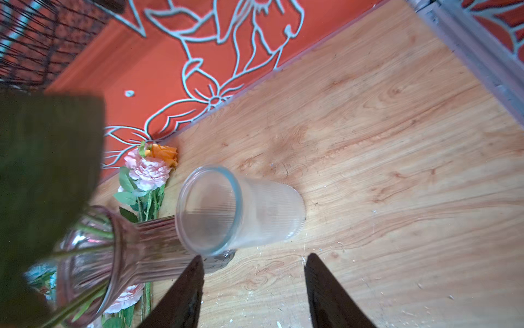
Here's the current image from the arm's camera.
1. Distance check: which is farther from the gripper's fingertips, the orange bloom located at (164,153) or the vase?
the orange bloom
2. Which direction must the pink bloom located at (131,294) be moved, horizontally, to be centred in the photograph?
right
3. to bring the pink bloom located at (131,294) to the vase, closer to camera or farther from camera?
closer
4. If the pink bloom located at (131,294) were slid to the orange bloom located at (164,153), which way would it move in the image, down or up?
up
